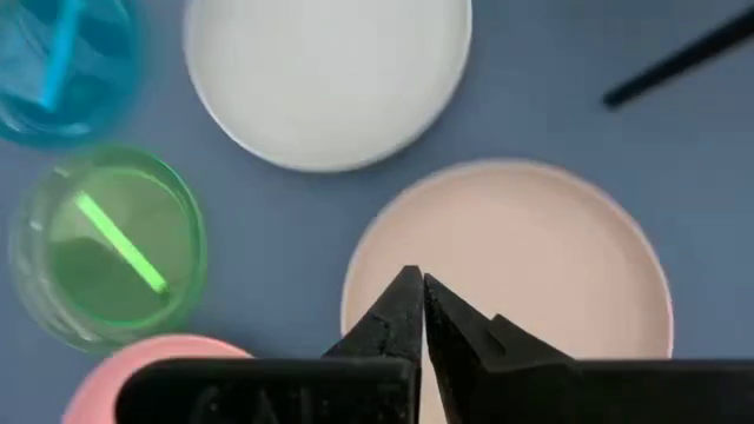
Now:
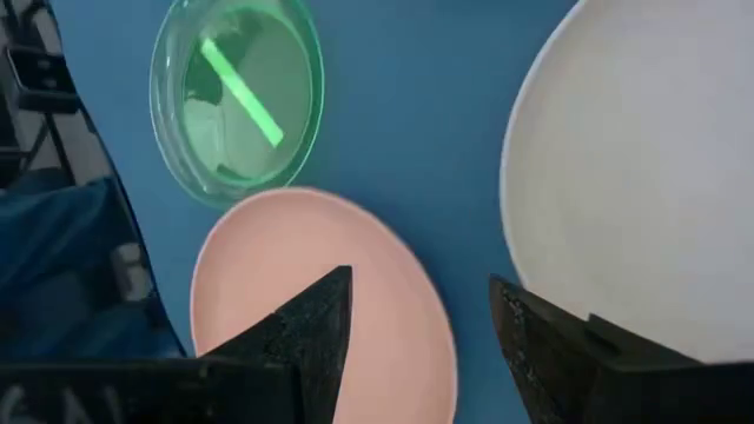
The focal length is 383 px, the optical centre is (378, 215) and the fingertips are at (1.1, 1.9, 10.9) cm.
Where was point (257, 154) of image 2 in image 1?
[141, 302]
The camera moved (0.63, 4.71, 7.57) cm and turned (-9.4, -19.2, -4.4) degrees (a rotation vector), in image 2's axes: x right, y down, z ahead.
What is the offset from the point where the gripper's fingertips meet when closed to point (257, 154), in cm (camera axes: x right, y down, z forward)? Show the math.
In image 1: (141, 302)
Lens distortion: small
With the camera's turn undone = (141, 302) rotated by (9.4, 19.2, 4.4) degrees = (293, 219)
Disparity in y = 219 - 154 = 65 px
Pixels from centre = 219 - 215 = 4 px
Depth = (focal length * move down - pixels from centre * move ahead) / disparity = (383 * 4.71 - 4 * 7.57) / 65 = (1803.93 - 30.28) / 65 = 1773.65 / 65 = 27.3 cm
Right of the camera = (x - centre x) * depth / focal length = (257 - 378) * 27.3 / 383 = -8.6 cm
Down from the camera = (y - centre y) * depth / focal length = (154 - 215) * 27.3 / 383 = -4.3 cm
Offset = (right, down, depth) - fingertips = (-8.6, -4.3, 27.3) - (1.1, 1.9, 10.9) = (-9.7, -6.2, 16.4) cm
Between the fingers? no
